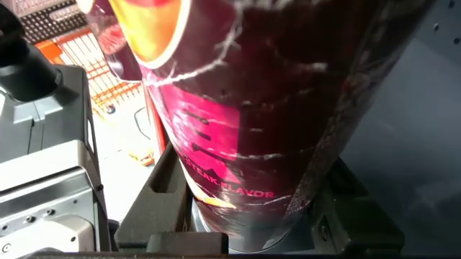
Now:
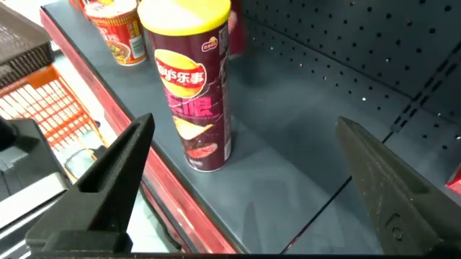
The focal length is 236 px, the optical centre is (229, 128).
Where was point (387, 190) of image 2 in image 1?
on the gripper
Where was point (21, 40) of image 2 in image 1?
out of view
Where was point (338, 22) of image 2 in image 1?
out of view
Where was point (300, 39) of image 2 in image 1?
out of view
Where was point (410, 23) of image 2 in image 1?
out of view
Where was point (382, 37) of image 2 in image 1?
out of view
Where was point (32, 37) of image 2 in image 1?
out of view
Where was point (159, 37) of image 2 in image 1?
out of view
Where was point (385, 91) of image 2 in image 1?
out of view
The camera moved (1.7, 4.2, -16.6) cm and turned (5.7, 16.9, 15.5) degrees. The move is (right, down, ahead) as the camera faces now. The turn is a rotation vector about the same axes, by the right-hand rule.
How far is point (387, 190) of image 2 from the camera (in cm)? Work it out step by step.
Match in image 1: it moves with the camera, so can't triangulate
Depth by eye ≈ 8.2 cm
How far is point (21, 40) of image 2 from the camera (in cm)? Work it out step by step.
Match in image 1: out of view, so can't triangulate
Depth by eye ≈ 63.7 cm
